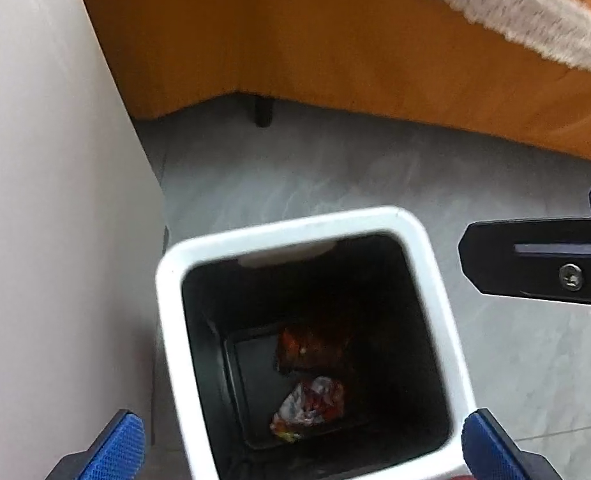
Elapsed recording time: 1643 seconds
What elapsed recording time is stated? The stated elapsed recording time is 1643 seconds.
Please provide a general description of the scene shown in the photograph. A square bin with a white rim and a dark interior stands on a grey tiled floor, with a crumpled wrapper and a dark reddish-brown item inside it. A pale vertical surface is on the left, and orange fabric hangs along the top. Blue-padded gripper tips appear at the lower left and lower right, and a black part with a screw is visible on the right.
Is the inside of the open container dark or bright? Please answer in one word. Dark
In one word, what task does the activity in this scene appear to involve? Disposal
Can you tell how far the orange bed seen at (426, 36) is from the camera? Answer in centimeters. 41.2
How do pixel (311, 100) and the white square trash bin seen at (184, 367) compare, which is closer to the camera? white square trash bin seen at (184, 367)
